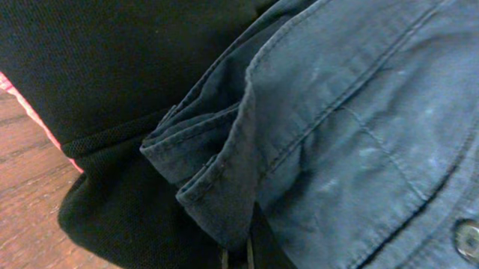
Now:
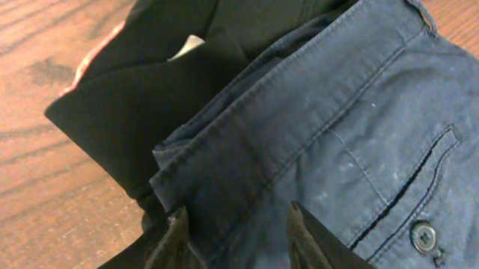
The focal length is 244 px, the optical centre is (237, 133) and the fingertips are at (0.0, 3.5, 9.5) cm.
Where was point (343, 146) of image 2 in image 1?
[361, 124]
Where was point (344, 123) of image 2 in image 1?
[361, 97]
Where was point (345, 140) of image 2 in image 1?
[363, 117]
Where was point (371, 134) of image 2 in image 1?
[396, 109]
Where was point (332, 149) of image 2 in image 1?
[346, 129]
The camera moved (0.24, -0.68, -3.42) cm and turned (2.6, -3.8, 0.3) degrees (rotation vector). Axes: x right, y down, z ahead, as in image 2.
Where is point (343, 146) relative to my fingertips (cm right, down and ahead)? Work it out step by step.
In image 1: (361, 124)
Lens distortion: small
With the camera's turn undone = (361, 124) rotated by (-2.6, 3.8, -0.3) degrees = (382, 134)
Parallax in x = 382 - 343 = 39 px
Pixels from centre = 382 - 237 = 145 px
Depth = (focal length * move right - pixels from centre * move ahead) / parallax = (244 * 0.24 - 145 * (-3.42)) / 39 = (58.56 - (-495.9)) / 39 = 554.46 / 39 = 14.2 cm
Right of the camera = (x - centre x) * depth / focal length = (343 - 237) * 14.2 / 244 = 6.2 cm
Down from the camera = (y - centre y) * depth / focal length = (146 - 133) * 14.2 / 244 = 0.8 cm
Offset = (right, down, depth) - fingertips = (6.2, 0.8, 14.2) - (0.0, 3.5, 9.5) = (6.2, -2.7, 4.7) cm
Would closing now pinch that exact spot? no
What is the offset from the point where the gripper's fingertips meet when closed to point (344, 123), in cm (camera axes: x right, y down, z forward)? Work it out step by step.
In image 1: (361, 97)
Lens distortion: small
With the camera's turn undone = (361, 97) rotated by (-2.6, 3.8, -0.3) degrees = (381, 106)
Parallax in x = 381 - 344 = 37 px
Pixels from centre = 381 - 237 = 144 px
Depth = (focal length * move right - pixels from centre * move ahead) / parallax = (244 * 0.24 - 144 * (-3.42)) / 37 = (58.56 - (-492.48)) / 37 = 551.04 / 37 = 14.9 cm
Right of the camera = (x - centre x) * depth / focal length = (344 - 237) * 14.9 / 244 = 6.5 cm
Down from the camera = (y - centre y) * depth / focal length = (123 - 133) * 14.9 / 244 = -0.6 cm
Offset = (right, down, depth) - fingertips = (6.5, -0.6, 14.9) - (0.0, 3.5, 9.5) = (6.5, -4.1, 5.4) cm
Would closing now pinch that exact spot? no
